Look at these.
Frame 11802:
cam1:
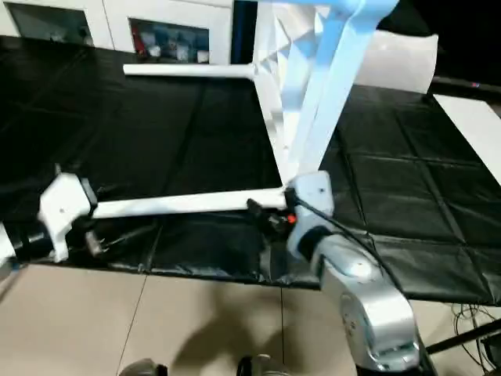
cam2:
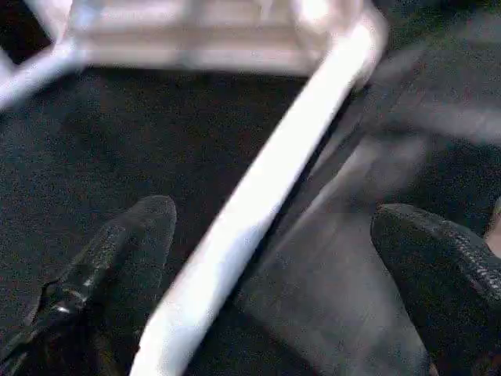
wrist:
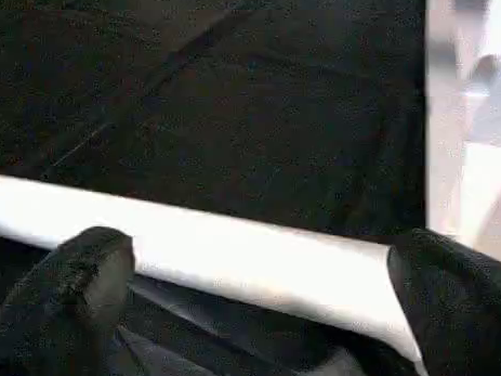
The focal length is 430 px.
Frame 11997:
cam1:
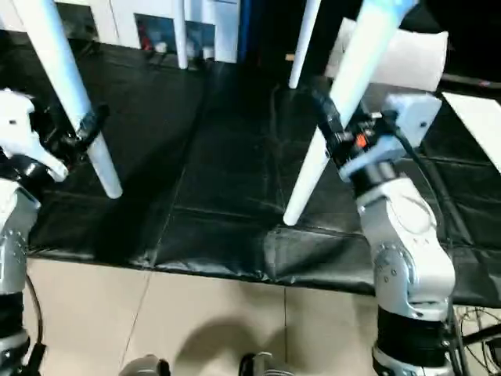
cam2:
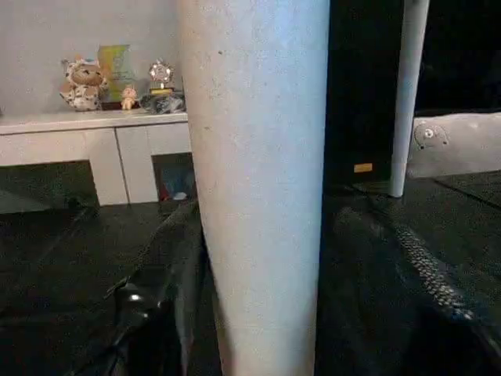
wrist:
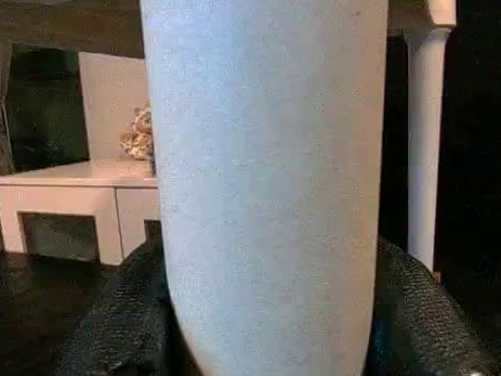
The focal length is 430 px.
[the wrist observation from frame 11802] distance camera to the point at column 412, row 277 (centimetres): 9.4
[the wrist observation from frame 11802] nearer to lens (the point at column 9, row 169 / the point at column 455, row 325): point at column 455, row 325
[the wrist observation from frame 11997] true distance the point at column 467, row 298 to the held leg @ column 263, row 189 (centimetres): 62.8
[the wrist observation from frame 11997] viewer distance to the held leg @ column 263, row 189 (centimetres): 6.3
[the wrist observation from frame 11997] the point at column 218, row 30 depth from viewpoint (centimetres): 5.9
